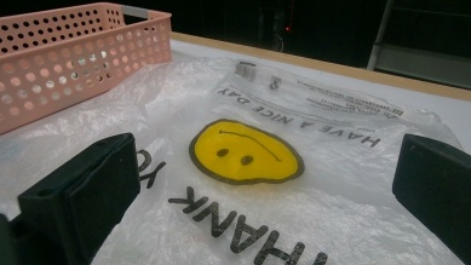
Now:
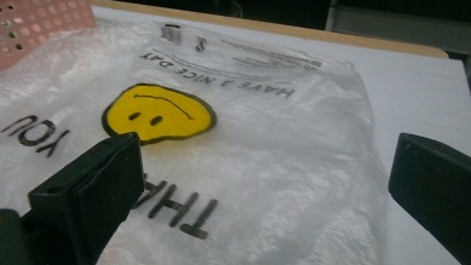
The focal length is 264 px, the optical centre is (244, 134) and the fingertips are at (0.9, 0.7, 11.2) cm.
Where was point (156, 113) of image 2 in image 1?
[245, 151]
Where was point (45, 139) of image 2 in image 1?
[143, 169]
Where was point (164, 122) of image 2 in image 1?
[254, 163]
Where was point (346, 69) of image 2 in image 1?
[430, 120]
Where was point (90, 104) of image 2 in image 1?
[178, 136]
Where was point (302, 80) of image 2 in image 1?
[386, 129]
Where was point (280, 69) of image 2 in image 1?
[358, 115]
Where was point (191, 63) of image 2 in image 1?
[267, 101]
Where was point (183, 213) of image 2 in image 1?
out of view
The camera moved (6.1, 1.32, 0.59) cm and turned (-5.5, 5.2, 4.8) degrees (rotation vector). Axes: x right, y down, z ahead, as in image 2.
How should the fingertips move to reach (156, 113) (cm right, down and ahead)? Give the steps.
Same point in image 1: (245, 151)
Lens distortion: small
Without the rotation = (245, 151) rotated by (5.5, -5.2, -4.8) degrees = (221, 127)
Shift in x = 221 − 156 = 65 px
Pixels from centre = 221 − 244 = -23 px
Depth = (focal length × move right − pixels from centre × move ahead) ÷ shift = (264 × 6.1 − (-23) × 0.59) ÷ 65 = (1610.4 − (-13.57)) ÷ 65 = 1623.97 ÷ 65 = 25.0 cm
Right of the camera = (x − centre x) × depth ÷ focal length = (156 − 244) × 25.0 ÷ 264 = -8.3 cm
Down from the camera = (y − centre y) × depth ÷ focal length = (113 − 134) × 25.0 ÷ 264 = -2.0 cm
From the fingertips = (right, down, depth) − fingertips = (-8.3, -2.0, 25.0) − (0.9, 0.7, 11.2) = (-9.2, -2.7, 13.8) cm
If I closed now, would that point be between the fingertips? no
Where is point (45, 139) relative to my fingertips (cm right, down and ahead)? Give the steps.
Same point in image 1: (143, 169)
Lens distortion: small
Without the rotation = (143, 169) rotated by (5.5, -5.2, -4.8) degrees = (118, 154)
Shift in x = 118 − 45 = 73 px
Pixels from centre = 118 − 244 = -126 px
Depth = (focal length × move right − pixels from centre × move ahead) ÷ shift = (264 × 6.1 − (-126) × 0.59) ÷ 73 = (1610.4 − (-74.34)) ÷ 73 = 1684.74 ÷ 73 = 23.1 cm
Right of the camera ≈ -17.6 cm
Down from the camera ≈ 0.5 cm
From the fingertips = (right, down, depth) − fingertips = (-17.6, 0.5, 23.1) − (0.9, 0.7, 11.2) = (-18.5, -0.2, 11.9) cm
If I closed now, would that point be between the fingertips? no
